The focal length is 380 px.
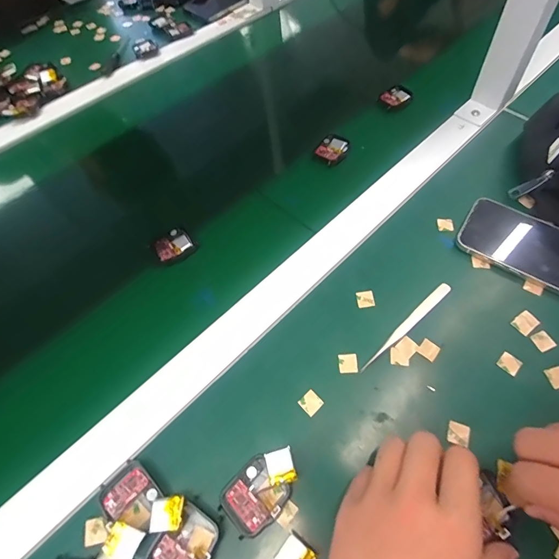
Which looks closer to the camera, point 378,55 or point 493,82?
point 493,82

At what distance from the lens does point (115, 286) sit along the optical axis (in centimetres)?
104.8

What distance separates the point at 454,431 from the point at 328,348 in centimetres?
12.6

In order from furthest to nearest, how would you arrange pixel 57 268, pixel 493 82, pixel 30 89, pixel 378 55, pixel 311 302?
pixel 378 55, pixel 57 268, pixel 30 89, pixel 493 82, pixel 311 302

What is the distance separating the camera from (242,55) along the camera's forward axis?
91.5cm

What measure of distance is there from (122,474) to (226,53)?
951 millimetres

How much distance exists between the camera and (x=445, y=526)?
210mm

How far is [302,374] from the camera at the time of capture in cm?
36.2

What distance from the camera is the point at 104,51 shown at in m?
0.63

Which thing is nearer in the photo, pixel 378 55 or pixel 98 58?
pixel 98 58

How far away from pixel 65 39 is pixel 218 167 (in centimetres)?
48.5

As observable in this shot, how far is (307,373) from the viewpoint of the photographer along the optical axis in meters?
0.36

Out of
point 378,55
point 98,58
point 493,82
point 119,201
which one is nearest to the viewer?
point 493,82

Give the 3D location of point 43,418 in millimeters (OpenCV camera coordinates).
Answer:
(-312, 182, 529)

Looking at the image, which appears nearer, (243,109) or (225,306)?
(225,306)

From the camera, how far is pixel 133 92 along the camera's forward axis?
954 mm

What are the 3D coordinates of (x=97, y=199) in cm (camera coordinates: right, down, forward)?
(-49.2, -21.9, 103.6)

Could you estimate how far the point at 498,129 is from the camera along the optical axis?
0.45 metres

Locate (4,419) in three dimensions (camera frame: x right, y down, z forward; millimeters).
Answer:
(-337, 170, 492)

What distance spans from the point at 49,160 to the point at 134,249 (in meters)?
0.30

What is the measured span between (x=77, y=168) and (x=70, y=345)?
1.931 ft

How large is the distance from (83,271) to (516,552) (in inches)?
40.49

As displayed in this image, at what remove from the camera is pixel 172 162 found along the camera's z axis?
1.07m
